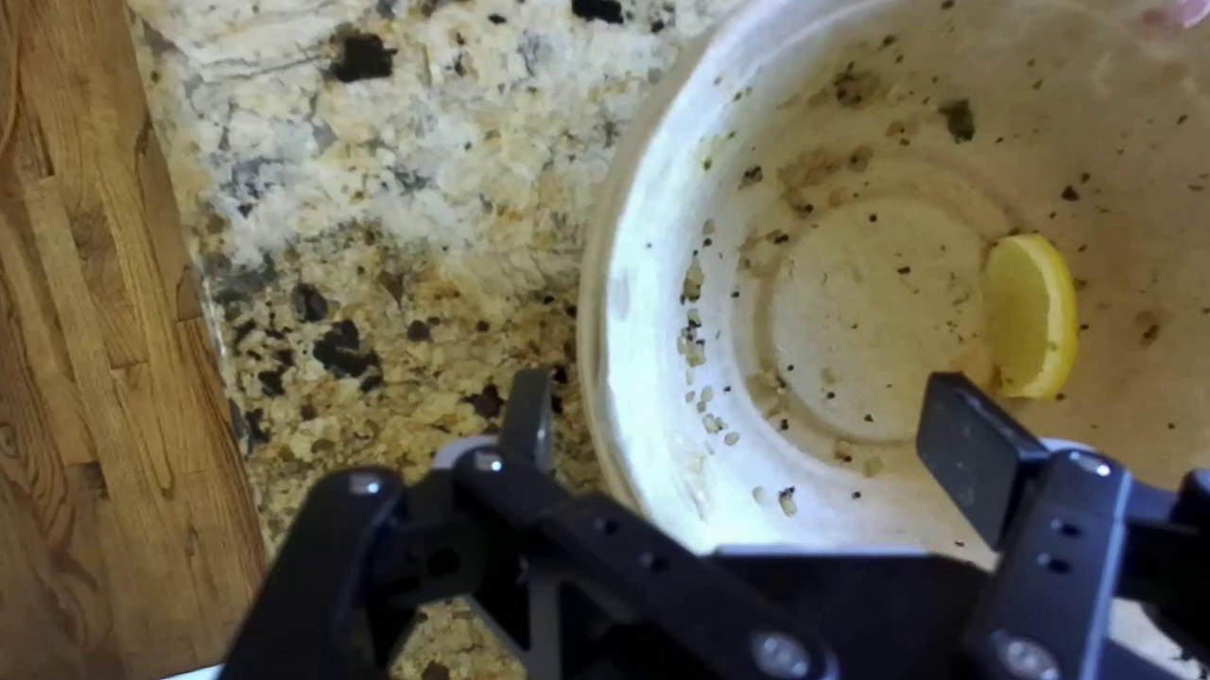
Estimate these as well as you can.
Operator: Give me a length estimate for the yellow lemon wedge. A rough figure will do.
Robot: It comes to about 2 in.
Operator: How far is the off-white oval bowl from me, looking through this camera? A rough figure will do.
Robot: 8 in or so.
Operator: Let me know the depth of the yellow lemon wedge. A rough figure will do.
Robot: Its depth is about 9 in.
